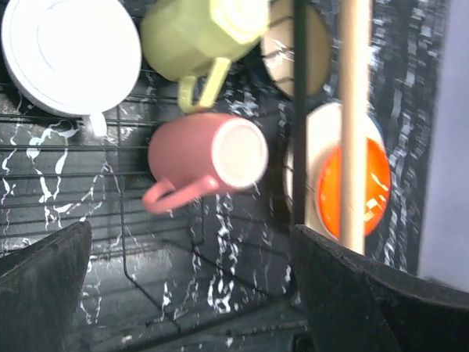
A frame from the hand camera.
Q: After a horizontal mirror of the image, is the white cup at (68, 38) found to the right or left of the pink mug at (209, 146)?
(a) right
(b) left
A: a
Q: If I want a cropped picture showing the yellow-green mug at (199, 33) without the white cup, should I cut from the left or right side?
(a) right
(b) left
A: b
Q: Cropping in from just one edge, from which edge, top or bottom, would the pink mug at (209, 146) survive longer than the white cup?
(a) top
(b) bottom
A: a
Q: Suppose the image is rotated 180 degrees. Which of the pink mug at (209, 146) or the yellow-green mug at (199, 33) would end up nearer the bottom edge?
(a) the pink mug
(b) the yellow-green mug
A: b
